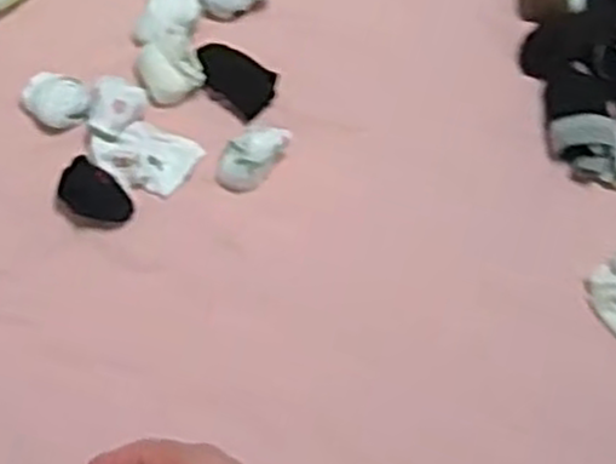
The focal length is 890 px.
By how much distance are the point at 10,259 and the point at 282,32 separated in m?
0.395

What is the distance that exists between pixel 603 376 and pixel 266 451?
0.344 meters

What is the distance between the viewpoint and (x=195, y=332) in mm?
958

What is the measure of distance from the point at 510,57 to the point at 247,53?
0.296 m

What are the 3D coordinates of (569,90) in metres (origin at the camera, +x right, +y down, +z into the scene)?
(0.280, -0.156, 1.016)

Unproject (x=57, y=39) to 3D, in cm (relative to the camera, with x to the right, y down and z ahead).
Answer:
(-27.7, -21.3, 95.5)

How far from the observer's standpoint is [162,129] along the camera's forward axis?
925 mm

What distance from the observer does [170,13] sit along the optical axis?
0.914 m

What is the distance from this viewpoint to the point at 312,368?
3.191 feet

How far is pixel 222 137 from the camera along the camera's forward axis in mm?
960

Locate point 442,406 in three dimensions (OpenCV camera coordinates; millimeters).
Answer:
(131, 174, 955)

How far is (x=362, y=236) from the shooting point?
0.976 m

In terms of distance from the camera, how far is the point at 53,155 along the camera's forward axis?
90.7 cm

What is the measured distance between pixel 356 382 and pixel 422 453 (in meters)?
0.093

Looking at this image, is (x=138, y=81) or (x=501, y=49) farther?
(x=501, y=49)

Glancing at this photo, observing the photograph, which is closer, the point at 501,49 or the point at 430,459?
the point at 430,459

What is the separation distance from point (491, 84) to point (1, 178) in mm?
550

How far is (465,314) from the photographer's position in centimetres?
96.3

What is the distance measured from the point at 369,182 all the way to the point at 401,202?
0.039m

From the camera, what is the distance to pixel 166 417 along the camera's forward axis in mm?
948
